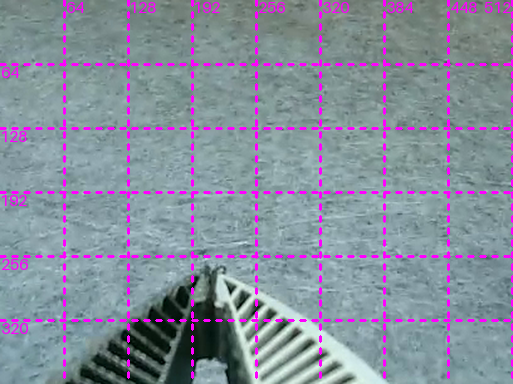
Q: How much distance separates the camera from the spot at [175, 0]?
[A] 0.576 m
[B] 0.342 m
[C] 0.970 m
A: B
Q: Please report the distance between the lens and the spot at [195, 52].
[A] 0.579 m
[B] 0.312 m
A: B
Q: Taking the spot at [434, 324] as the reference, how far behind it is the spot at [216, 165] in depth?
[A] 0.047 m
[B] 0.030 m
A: A
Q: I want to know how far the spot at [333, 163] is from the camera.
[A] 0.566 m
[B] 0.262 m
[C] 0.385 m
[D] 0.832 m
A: B
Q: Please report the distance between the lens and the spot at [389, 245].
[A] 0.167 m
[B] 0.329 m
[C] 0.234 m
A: C
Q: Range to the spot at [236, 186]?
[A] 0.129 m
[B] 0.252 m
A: B
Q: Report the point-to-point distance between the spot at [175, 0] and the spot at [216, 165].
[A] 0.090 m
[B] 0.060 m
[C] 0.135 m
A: C
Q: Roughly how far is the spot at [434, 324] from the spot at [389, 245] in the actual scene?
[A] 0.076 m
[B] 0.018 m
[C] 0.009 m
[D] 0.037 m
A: D
